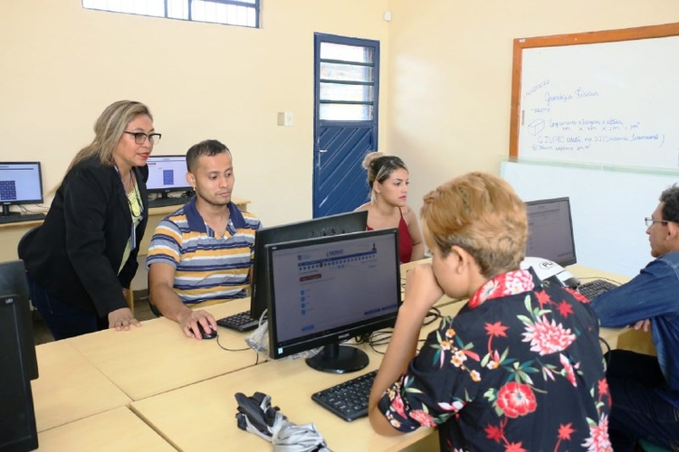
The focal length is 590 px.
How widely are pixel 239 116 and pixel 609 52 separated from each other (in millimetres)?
2884

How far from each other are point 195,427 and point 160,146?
3.46 m

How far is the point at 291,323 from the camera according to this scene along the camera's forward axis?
61.9 inches

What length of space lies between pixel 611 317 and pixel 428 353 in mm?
1160

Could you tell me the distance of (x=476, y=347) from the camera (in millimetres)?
1132

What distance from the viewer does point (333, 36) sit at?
17.8ft

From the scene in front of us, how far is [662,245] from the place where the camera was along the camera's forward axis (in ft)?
7.11

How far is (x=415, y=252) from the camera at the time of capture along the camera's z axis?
10.3 ft

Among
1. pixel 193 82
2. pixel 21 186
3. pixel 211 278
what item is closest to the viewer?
pixel 211 278

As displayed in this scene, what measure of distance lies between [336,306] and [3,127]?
3204mm

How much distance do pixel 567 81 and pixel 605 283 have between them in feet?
7.42

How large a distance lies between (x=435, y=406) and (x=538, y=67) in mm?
4033

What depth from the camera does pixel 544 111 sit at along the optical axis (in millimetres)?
4609

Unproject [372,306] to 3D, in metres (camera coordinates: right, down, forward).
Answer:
(0.10, 0.24, 1.73)

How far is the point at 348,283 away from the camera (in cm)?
167

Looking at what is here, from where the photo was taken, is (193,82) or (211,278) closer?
(211,278)

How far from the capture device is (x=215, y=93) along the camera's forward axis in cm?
477

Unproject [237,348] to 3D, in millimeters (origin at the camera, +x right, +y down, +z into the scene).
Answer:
(-322, 388, 1864)

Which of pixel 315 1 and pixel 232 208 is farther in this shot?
pixel 315 1

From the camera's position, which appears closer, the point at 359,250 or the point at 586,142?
the point at 359,250

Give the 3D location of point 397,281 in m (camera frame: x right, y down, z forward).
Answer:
(0.18, 0.17, 1.78)

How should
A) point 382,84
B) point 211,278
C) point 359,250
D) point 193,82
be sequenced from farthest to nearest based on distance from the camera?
point 382,84, point 193,82, point 211,278, point 359,250

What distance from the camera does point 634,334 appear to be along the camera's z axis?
2.60m
